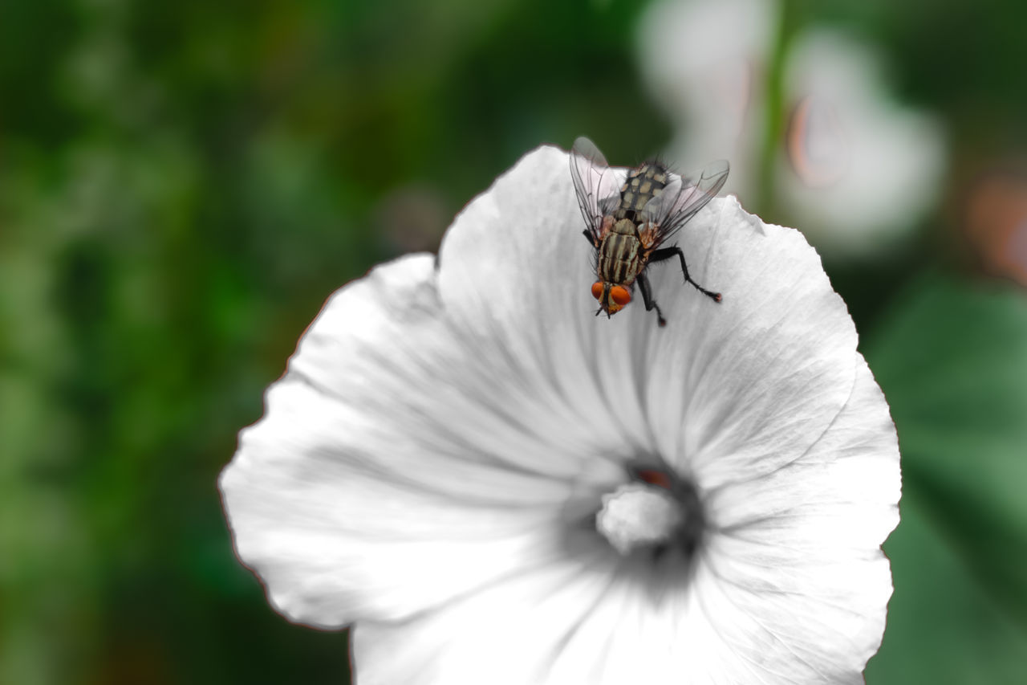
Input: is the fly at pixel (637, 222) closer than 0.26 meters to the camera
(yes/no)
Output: Yes.
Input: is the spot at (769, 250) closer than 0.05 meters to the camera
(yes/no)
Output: No.
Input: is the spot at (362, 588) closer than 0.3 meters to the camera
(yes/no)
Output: Yes.
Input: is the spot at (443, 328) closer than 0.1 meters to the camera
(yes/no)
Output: No.
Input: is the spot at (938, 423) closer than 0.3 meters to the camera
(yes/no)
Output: Yes.
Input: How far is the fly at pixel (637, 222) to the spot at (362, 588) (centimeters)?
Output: 3.9
